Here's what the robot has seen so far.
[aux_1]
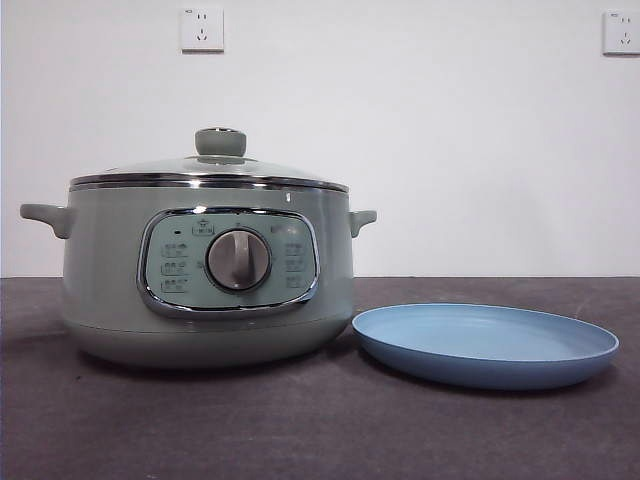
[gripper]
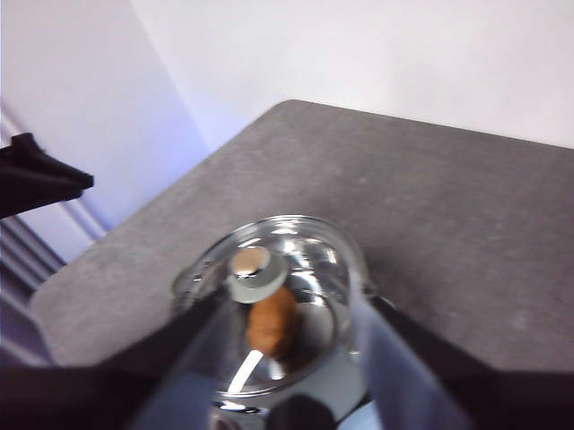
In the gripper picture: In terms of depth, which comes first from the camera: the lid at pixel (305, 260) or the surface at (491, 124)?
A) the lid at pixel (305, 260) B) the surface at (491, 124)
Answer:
A) the lid at pixel (305, 260)
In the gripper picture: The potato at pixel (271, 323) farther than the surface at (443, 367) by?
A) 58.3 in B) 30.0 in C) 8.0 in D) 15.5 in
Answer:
D) 15.5 in
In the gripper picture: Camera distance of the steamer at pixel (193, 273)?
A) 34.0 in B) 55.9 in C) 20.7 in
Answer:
C) 20.7 in
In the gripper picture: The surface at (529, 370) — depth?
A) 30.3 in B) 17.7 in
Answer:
B) 17.7 in
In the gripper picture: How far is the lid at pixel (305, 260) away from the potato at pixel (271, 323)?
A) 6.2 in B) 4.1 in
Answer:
B) 4.1 in
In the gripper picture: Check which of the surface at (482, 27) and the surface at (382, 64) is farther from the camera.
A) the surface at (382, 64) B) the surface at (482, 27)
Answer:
A) the surface at (382, 64)
